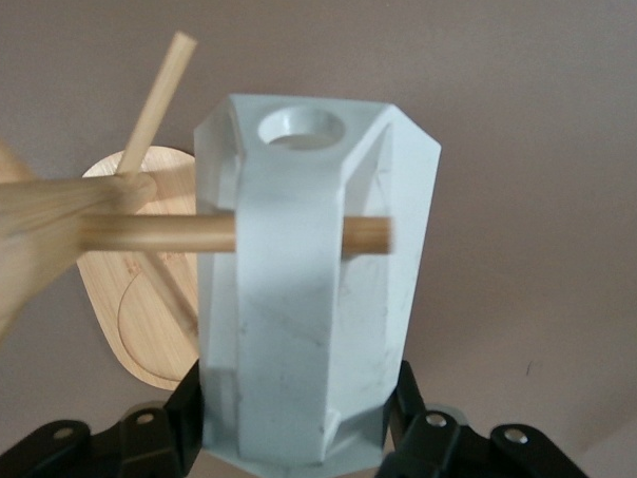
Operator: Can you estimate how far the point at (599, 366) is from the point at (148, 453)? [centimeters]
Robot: 64.8 cm
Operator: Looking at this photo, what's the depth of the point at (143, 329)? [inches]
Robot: 14.0 in
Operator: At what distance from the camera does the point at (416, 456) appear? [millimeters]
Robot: 92 mm
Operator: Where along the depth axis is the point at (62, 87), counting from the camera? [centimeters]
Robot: 31.8 cm
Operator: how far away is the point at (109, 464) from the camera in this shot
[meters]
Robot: 0.104 m
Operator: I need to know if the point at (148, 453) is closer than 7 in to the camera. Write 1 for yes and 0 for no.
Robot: 1
